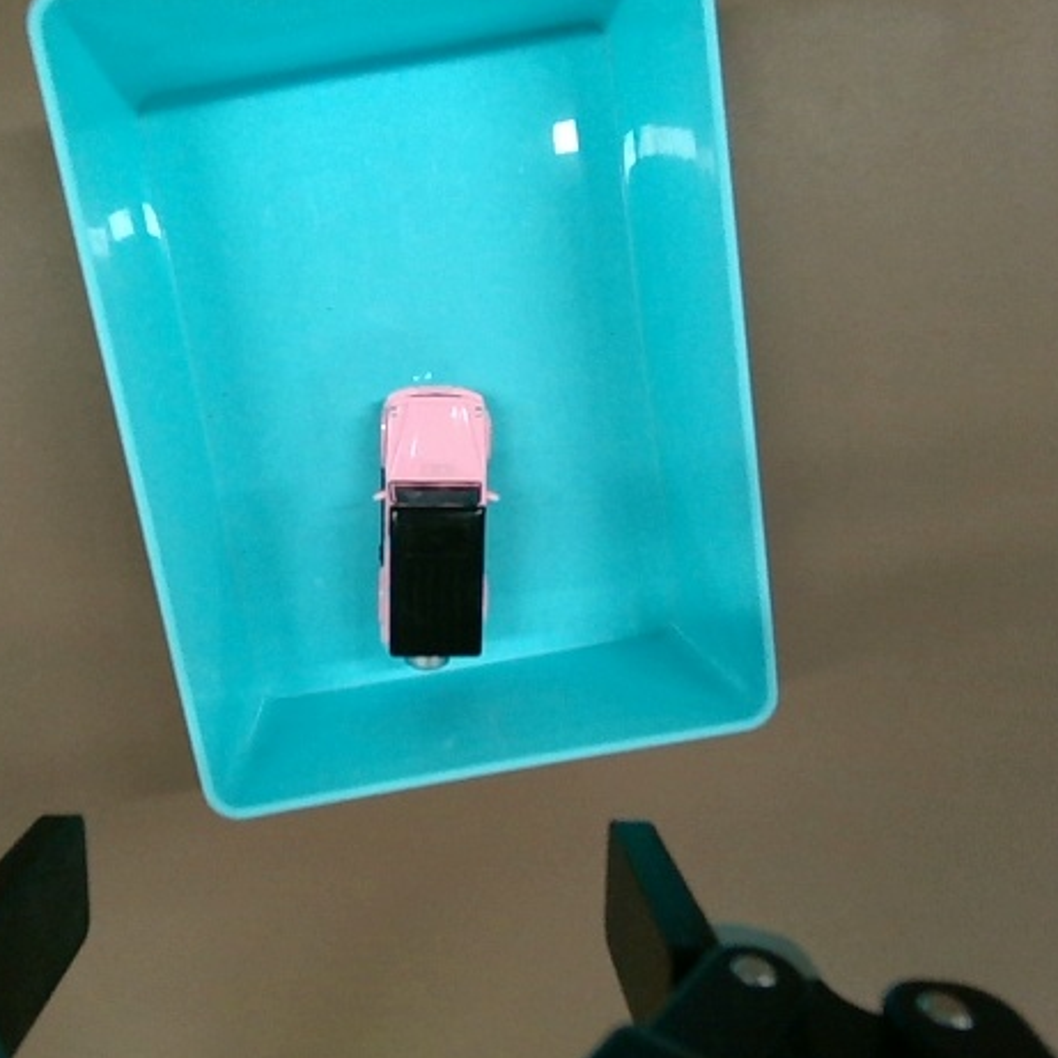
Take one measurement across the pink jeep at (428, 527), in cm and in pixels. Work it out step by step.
Actual size ≈ 4.4 cm
Edges: (382, 527), (483, 527)
Size in the image = 483 - 382 = 101 px
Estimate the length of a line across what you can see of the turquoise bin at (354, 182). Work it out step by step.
Actual size ≈ 23.9 cm
Edges: (115, 406), (740, 297)
Size in the image = √((740 - 115)² + (406 - 297)²) = 634 px
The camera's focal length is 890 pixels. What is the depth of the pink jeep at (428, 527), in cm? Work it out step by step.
Distance from the camera = focal length · actual size / size in the image = 890 · 4.4 / 101 = 38.8 cm
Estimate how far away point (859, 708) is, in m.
0.473
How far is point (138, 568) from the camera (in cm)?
44.3
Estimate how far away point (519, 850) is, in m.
0.480
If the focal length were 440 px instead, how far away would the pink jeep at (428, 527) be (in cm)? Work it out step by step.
Distance from the camera = focal length · actual size / size in the image = 440 · 4.4 / 101 = 19.2 cm
